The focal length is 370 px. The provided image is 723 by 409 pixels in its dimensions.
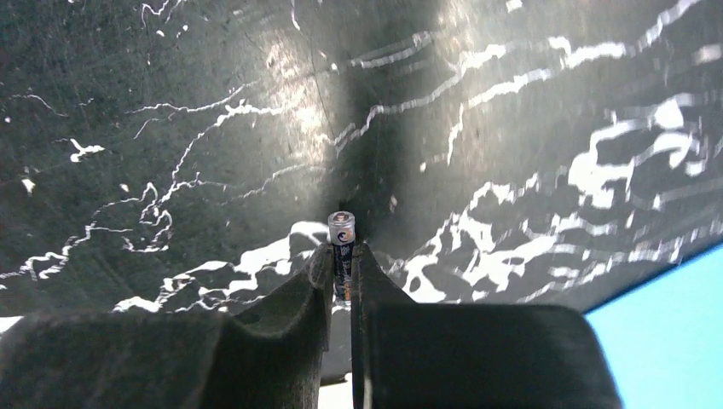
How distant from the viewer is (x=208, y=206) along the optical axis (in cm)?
15.4

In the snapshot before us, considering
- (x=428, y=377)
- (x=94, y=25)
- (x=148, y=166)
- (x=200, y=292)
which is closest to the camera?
(x=428, y=377)

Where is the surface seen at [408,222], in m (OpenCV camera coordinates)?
(0.019, 0.006, 0.150)

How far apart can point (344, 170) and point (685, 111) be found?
0.118m

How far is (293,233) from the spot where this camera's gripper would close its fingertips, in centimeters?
2.4

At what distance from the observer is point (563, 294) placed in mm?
162

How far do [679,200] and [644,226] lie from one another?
15 millimetres

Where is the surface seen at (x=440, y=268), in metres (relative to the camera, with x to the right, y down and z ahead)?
(0.034, 0.026, 0.160)

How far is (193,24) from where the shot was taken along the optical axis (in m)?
0.121

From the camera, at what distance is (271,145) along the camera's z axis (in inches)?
5.47

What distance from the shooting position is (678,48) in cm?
11.4

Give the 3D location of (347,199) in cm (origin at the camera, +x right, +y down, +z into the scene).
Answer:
(-0.6, -0.3, 14.7)

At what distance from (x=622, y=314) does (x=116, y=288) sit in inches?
9.36

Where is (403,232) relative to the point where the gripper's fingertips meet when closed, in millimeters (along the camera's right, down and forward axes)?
(25, -8, 3)

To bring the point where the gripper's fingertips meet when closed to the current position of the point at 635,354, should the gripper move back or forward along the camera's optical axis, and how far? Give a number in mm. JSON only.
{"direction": "forward", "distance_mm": 22}

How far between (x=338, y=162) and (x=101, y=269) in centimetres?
13.0

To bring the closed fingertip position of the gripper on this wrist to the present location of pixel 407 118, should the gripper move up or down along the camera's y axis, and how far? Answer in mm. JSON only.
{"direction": "up", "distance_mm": 49}

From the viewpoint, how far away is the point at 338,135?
5.31 inches

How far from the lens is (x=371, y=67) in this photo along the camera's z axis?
0.404ft

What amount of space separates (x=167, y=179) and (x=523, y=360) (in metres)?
0.152

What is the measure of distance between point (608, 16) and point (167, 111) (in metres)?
0.150

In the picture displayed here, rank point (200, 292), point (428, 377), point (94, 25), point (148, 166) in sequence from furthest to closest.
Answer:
1. point (200, 292)
2. point (148, 166)
3. point (94, 25)
4. point (428, 377)

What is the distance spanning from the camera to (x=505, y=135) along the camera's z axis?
0.428 feet

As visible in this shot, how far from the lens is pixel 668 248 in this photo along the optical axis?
0.483 ft

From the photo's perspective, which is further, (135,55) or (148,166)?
(148,166)

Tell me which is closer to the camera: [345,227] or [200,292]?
[345,227]

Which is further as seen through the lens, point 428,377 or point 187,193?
point 187,193
